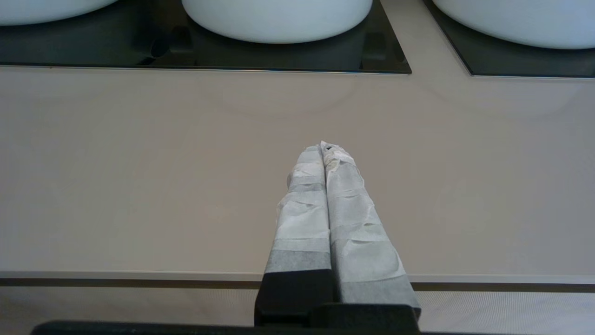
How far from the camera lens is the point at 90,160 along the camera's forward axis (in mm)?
290

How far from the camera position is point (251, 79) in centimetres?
37.3

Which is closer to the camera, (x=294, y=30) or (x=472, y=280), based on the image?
(x=472, y=280)

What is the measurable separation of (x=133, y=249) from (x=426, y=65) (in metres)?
0.40

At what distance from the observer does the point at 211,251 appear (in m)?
0.24

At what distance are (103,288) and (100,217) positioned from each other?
6.2cm

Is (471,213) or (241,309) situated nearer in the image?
(241,309)

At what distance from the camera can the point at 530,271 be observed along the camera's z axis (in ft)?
0.77

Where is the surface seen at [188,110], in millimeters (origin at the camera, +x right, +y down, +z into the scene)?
(-125, -66, 336)

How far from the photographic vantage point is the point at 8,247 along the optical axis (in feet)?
0.76

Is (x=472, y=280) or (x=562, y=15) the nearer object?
(x=472, y=280)

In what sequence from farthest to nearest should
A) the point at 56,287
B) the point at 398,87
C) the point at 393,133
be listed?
the point at 398,87 > the point at 393,133 > the point at 56,287

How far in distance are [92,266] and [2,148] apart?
0.18 metres

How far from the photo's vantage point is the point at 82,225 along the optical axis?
0.25 metres

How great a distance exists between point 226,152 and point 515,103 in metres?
0.35

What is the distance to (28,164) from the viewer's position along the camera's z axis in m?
0.28

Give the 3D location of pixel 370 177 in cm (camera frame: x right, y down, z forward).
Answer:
(6.7, 0.8, 28.4)

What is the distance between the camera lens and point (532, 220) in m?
0.26

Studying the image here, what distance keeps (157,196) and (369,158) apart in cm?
20.3

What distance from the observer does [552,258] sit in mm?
240

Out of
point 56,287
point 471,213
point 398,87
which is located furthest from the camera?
point 398,87

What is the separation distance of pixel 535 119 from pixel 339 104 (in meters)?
0.23

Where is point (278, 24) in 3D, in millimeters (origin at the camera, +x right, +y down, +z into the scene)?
(-27, -189, 390)
